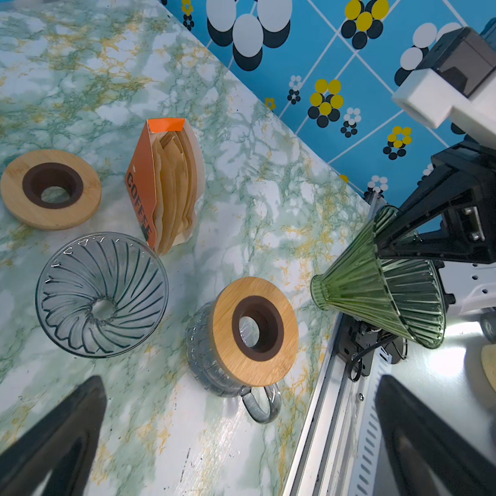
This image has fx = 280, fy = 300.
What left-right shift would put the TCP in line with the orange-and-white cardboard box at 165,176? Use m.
left: 0.083 metres
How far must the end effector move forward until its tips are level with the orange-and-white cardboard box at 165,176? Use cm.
26.0 centimetres
